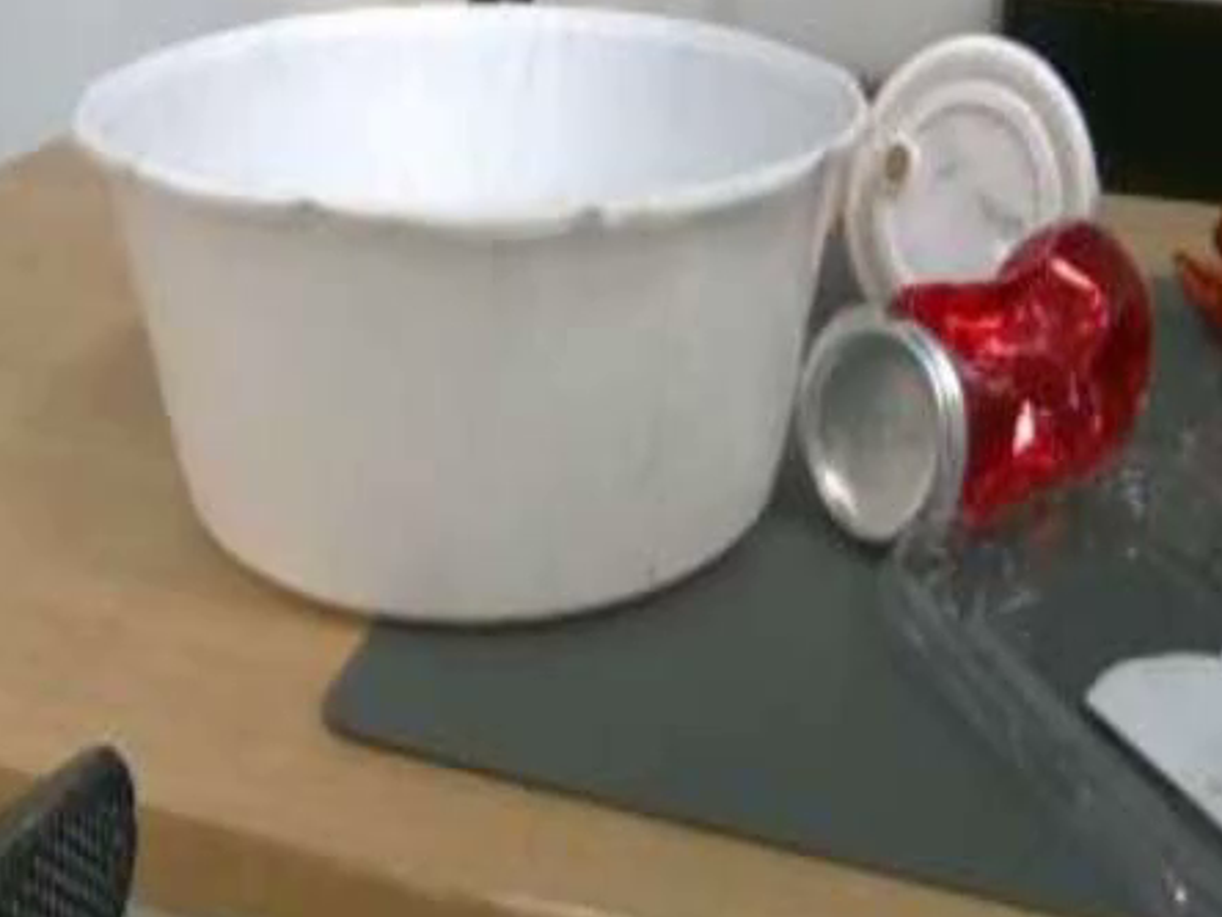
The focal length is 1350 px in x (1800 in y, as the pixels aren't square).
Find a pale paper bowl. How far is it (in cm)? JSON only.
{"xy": [485, 298], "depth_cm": 30.6}
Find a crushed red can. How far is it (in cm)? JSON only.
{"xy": [994, 381], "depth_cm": 39.1}
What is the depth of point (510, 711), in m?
0.331
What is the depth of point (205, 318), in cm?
33.6
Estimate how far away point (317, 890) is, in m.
0.296
